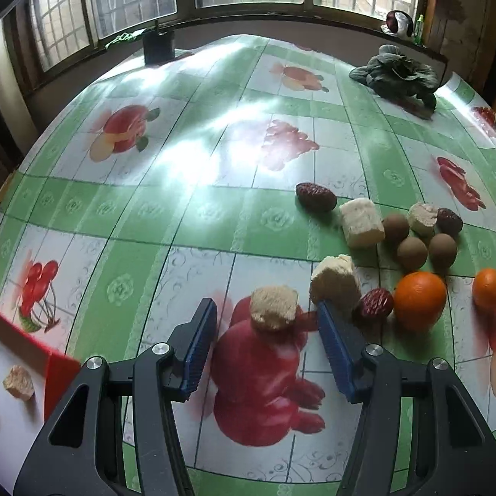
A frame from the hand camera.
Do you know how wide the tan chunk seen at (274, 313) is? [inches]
1.0in
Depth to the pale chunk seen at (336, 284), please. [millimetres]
119mm
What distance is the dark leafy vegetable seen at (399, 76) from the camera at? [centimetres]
27.6cm
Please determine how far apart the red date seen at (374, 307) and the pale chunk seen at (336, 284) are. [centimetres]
2.7cm
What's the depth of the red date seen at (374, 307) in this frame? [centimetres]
11.7cm
